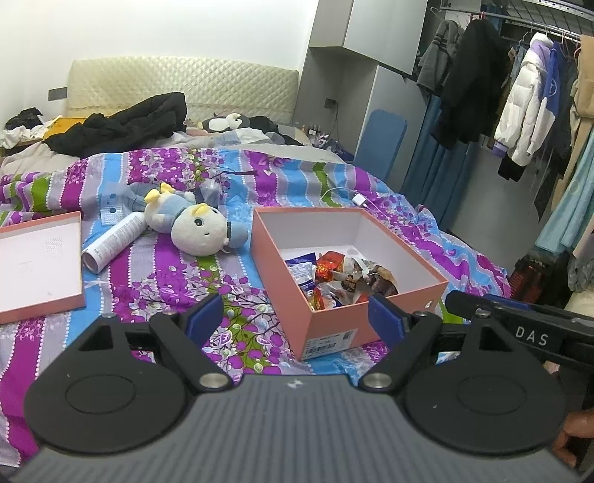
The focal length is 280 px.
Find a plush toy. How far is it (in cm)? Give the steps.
Position in the image: (199, 229)
Endpoints: (177, 248), (205, 203)
Apparent size = sqrt((205 - 177)^2 + (248 - 203)^2) = 53 px
Physical size ≈ 11.8 cm
Distance from the camera = focal length * physical size / apparent size = 280 * 11.8 / 53 = 62.3 cm
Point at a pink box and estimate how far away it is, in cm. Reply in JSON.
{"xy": [283, 233], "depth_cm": 69.7}
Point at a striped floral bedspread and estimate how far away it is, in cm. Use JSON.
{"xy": [151, 277], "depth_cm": 51.9}
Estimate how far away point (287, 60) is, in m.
2.007
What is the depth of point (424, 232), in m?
0.933
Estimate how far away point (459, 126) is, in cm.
135.6
